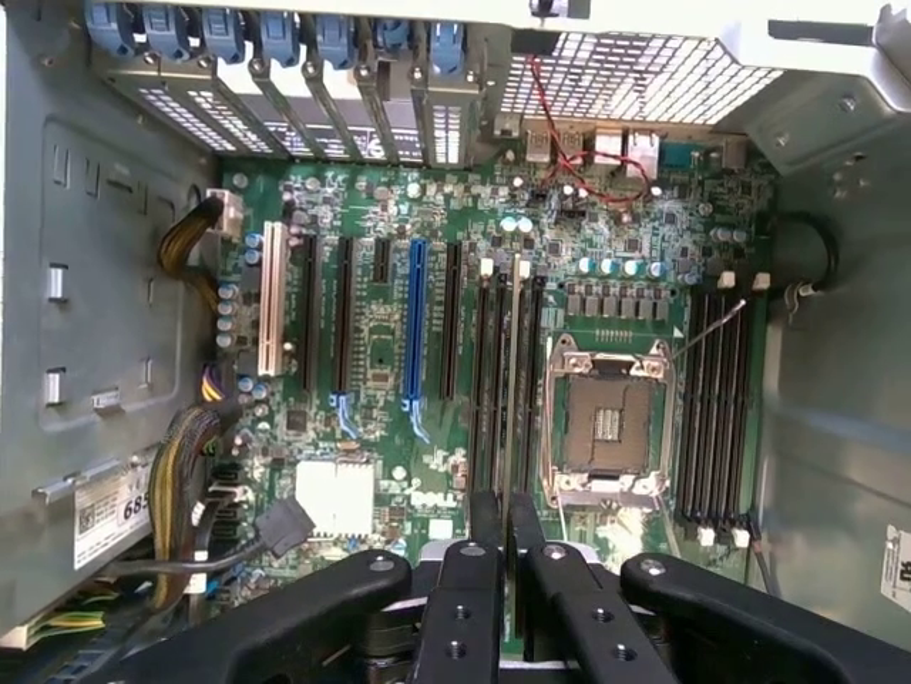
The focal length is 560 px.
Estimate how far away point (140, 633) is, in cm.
26.7
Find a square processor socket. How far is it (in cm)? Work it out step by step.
Pixel: (608, 412)
Opposite edges: (604, 475), (611, 380)
Size in the image = √((611 − 604)² + (475 − 380)²) = 95 px
Physical size ≈ 5.6 cm
Distance from the camera = focal length × physical size ÷ size in the image = 560 × 5.6 ÷ 95 = 33.0 cm
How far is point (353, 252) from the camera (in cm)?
31.3
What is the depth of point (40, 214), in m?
0.192
